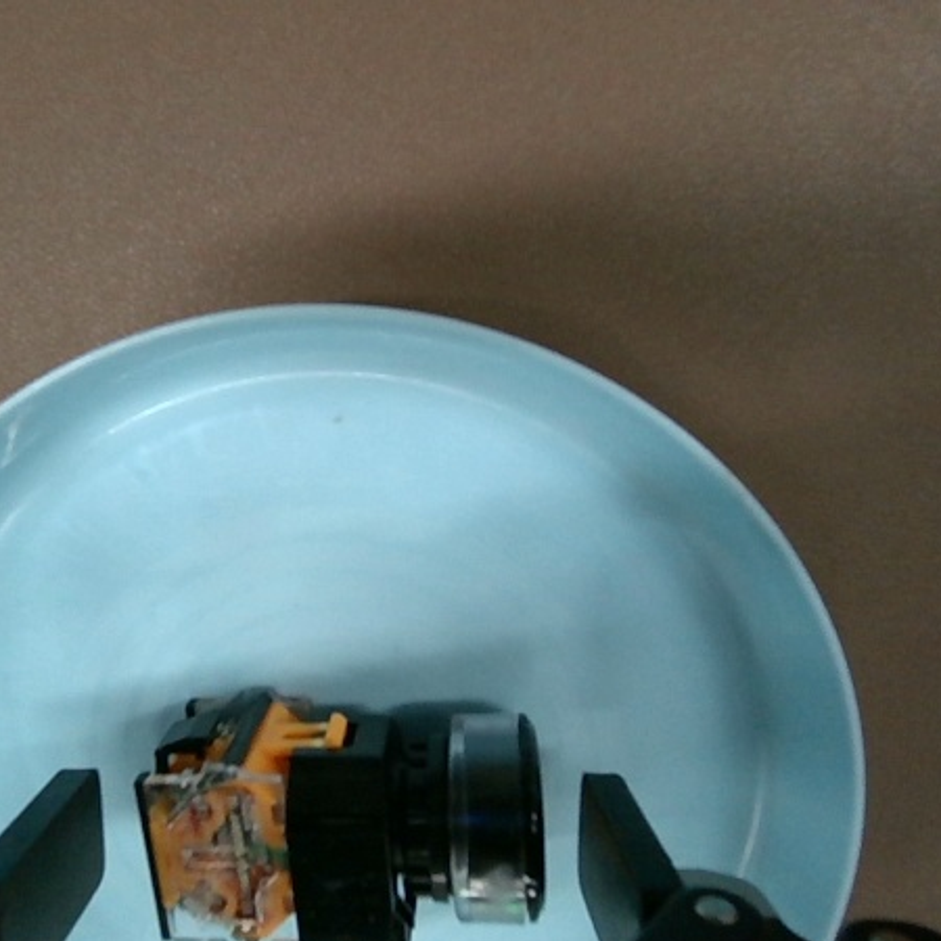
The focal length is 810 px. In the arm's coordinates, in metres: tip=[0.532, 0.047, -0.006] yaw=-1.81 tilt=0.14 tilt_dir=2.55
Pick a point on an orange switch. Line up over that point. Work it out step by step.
Orange switch: at (320, 839)
Going straight down, the gripper lands at: (340, 816)
Error right in the picture ≈ 0.001 m
Error up in the picture ≈ 0.016 m, ignoring height (the point only appears below the landing spot because of the viewpoint)
Picture right, in the arm's axes = (cos(yaw), sin(yaw)) = (cos(-1.81), sin(-1.81)) = (-0.237, -0.972)
Picture up, in the arm's axes = (-sin(yaw), cos(yaw)) = (0.972, -0.237)
Move = error right × picture right + error up × picture up = 0.001 × (-0.237, -0.972) + 0.016 × (0.972, -0.237) = (0.015, -0.005) m
New position = tip + move = (0.532, 0.047) + (0.015, -0.005) = (0.547, 0.042) m
Length of the move = √(0.015² + (-0.005)²) = 0.016 m
Already lined up (within 0.02 m)? 0.016 < 0.02, so yes
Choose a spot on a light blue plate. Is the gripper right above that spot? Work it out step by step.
Light blue plate: at (346, 482)
Going straight down, the gripper lands at: (340, 816)
Error right in the picture ≈ 0.004 m
Error up in the picture ≈ 0.070 m
Picture right, in the arm's axes = (cos(yaw), sin(yaw)) = (cos(-1.81), sin(-1.81)) = (-0.237, -0.972)
Picture up, in the arm's axes = (-sin(yaw), cos(yaw)) = (0.972, -0.237)
Move = error right × picture right + error up × picture up = 0.004 × (-0.237, -0.972) + 0.070 × (0.972, -0.237) = (0.067, -0.020) m
New position = tip + move = (0.532, 0.047) + (0.067, -0.020) = (0.599, 0.027) m
Length of the move = √(0.067² + (-0.020)²) = 0.070 m
Lined up (within 0.02 m)? 0.070 ≥ 0.02, so no
